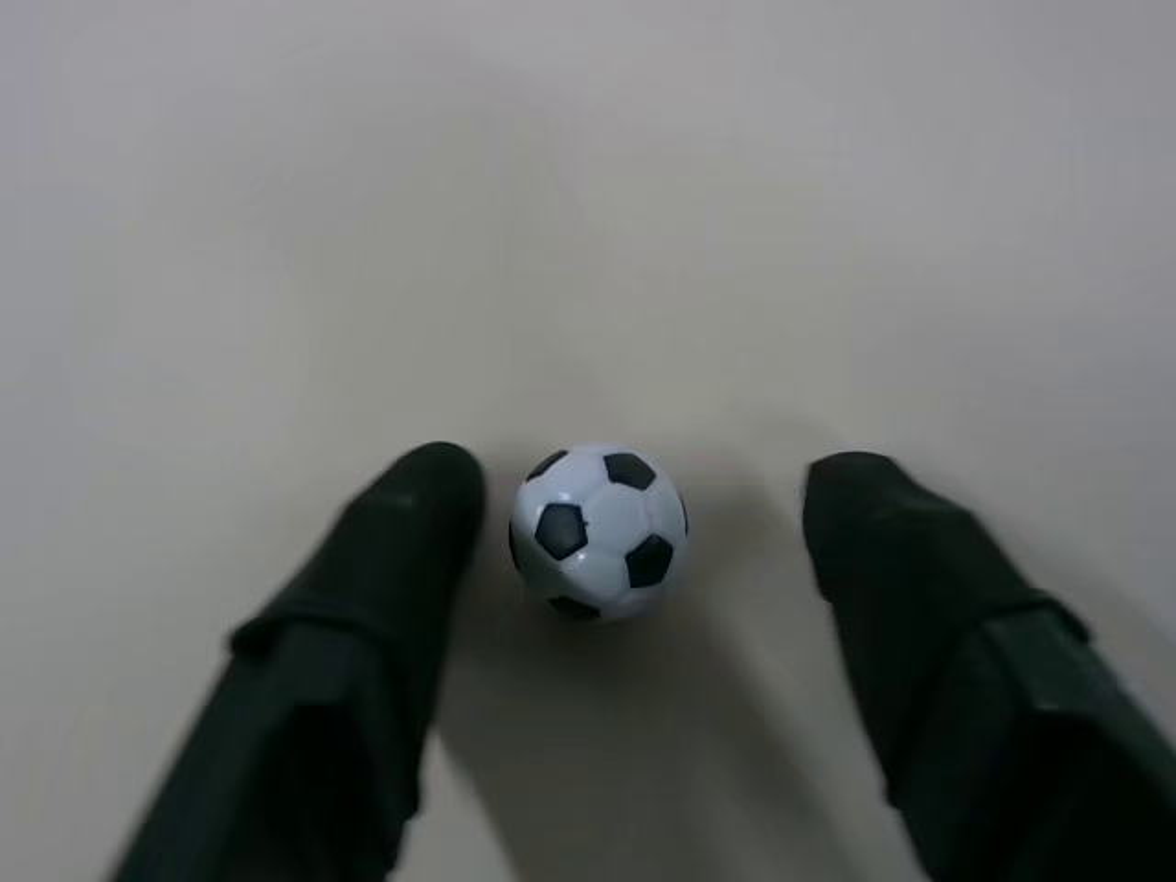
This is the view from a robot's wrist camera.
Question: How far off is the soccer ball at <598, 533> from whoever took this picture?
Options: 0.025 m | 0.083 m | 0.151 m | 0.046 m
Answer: 0.083 m

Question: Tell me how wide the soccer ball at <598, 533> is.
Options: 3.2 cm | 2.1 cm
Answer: 2.1 cm

